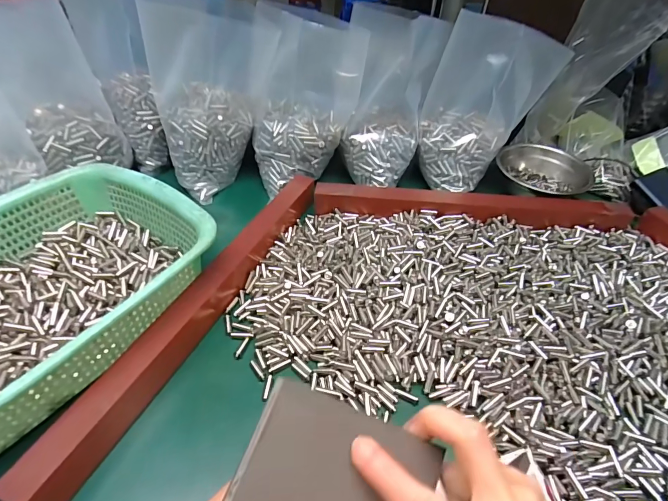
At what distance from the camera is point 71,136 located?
0.451 metres

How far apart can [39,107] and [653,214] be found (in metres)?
0.776

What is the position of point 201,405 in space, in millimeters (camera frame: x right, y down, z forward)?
(-110, 129, 319)

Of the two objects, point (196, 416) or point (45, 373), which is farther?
point (196, 416)

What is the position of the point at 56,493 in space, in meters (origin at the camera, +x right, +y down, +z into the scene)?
(-0.179, 0.157, 0.250)

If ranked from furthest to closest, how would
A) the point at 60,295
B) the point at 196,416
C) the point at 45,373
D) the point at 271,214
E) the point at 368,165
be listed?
1. the point at 368,165
2. the point at 271,214
3. the point at 60,295
4. the point at 196,416
5. the point at 45,373

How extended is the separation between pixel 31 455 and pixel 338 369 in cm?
21.5

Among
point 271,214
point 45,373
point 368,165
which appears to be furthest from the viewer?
point 368,165

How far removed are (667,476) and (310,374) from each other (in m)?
0.280

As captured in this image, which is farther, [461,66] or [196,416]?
[461,66]

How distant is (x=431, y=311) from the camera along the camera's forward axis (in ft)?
1.192

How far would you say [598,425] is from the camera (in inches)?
11.70

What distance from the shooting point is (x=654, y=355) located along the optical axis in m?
0.340

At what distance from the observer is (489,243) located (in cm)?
45.1

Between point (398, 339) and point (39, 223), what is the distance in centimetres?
39.4

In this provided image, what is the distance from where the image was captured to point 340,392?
31.7cm

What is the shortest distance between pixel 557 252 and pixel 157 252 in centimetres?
45.6

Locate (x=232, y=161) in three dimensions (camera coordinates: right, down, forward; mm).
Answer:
(-139, -122, 521)

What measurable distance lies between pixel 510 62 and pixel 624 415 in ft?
1.256

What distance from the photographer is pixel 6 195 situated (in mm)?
389

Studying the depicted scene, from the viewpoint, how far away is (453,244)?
44.8 centimetres

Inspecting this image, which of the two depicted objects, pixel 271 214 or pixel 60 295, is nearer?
pixel 60 295

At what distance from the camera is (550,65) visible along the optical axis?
0.471m
